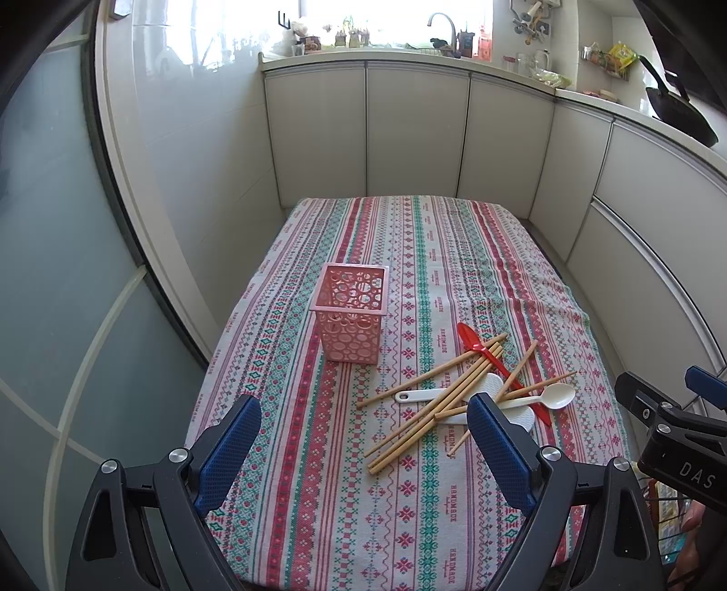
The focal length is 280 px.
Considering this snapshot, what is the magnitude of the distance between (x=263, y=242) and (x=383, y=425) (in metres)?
0.951

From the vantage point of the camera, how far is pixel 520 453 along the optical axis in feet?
0.227

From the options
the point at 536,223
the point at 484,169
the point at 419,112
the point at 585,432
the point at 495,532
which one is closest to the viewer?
the point at 495,532

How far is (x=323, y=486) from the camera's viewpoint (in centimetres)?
24.7

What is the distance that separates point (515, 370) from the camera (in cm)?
32.0

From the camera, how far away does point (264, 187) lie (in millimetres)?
975

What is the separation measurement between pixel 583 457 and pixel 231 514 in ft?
1.379

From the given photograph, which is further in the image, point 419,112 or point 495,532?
point 419,112

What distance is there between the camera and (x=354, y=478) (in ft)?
0.832

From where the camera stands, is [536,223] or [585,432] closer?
[585,432]

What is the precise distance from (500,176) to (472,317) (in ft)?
3.207

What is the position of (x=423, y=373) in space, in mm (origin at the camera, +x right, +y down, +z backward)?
(73, 67, -340)

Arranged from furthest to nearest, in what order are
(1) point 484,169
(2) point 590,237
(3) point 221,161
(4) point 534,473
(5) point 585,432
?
(1) point 484,169 → (2) point 590,237 → (3) point 221,161 → (5) point 585,432 → (4) point 534,473

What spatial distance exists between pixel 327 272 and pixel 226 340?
7.24 inches

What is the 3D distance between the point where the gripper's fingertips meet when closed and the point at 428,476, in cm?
19.1

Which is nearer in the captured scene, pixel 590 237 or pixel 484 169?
pixel 590 237

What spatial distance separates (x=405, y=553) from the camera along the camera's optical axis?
0.198 metres

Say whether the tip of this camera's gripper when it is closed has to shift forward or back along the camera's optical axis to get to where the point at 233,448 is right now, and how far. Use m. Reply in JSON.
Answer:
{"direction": "back", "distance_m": 0.048}

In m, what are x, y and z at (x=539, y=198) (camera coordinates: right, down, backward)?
(0.806, -0.557, -1.025)

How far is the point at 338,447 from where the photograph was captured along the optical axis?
27.8cm

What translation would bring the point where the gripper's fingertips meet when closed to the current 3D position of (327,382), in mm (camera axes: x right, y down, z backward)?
(-45, 42, -201)

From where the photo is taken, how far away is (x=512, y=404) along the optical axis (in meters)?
0.294

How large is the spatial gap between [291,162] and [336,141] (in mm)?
218

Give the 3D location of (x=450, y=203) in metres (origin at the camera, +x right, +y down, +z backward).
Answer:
(0.223, -0.303, -0.669)

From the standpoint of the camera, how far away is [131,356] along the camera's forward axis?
0.290 meters

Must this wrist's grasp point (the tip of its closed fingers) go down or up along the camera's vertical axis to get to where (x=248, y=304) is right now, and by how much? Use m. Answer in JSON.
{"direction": "up", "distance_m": 0.058}

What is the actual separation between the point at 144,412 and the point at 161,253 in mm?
243
